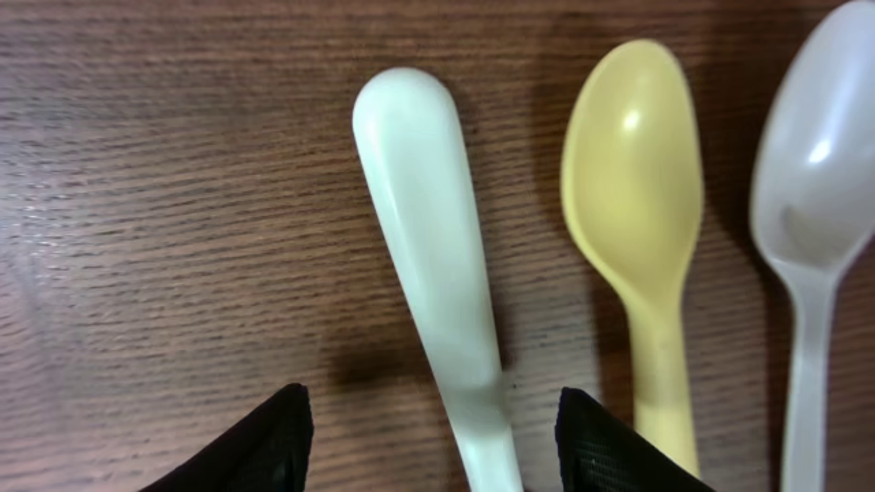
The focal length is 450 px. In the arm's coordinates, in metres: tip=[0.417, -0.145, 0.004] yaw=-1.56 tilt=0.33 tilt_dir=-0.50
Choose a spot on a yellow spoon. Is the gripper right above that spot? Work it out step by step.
Yellow spoon: pixel (630, 155)
Going straight down, the gripper lands at: (423, 379)
Offset right in the image ~ 0.044 m
Offset up in the image ~ 0.054 m
Image right, in the arm's axes = (cos(yaw), sin(yaw)) = (cos(-1.56), sin(-1.56)) = (0.011, -1.000)
Image up, in the arm's axes = (-sin(yaw), cos(yaw)) = (1.000, 0.011)
Move = offset right * image right + offset up * image up = 0.044 * (0.011, -1.000) + 0.054 * (1.000, 0.011) = (0.054, -0.043) m
New position = tip + move = (0.417, -0.145) + (0.054, -0.043) = (0.471, -0.188) m
Distance to move = sqrt(0.054**2 + (-0.043)**2) = 0.069 m
Lined up (within 0.02 m)? 0.069 >= 0.02, so no
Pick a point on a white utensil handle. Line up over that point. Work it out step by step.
White utensil handle: pixel (405, 118)
Going straight down, the gripper lands at: (423, 379)
Offset right in the image ~ -0.006 m
Offset up in the image ~ 0.059 m
Image right, in the arm's axes = (cos(yaw), sin(yaw)) = (cos(-1.56), sin(-1.56)) = (0.011, -1.000)
Image up, in the arm's axes = (-sin(yaw), cos(yaw)) = (1.000, 0.011)
Move = offset right * image right + offset up * image up = -0.006 * (0.011, -1.000) + 0.059 * (1.000, 0.011) = (0.059, 0.007) m
New position = tip + move = (0.417, -0.145) + (0.059, 0.007) = (0.476, -0.138) m
Distance to move = sqrt(0.059**2 + 0.007**2) = 0.059 m
Lined up before the move (within 0.02 m)? 0.059 >= 0.02, so no
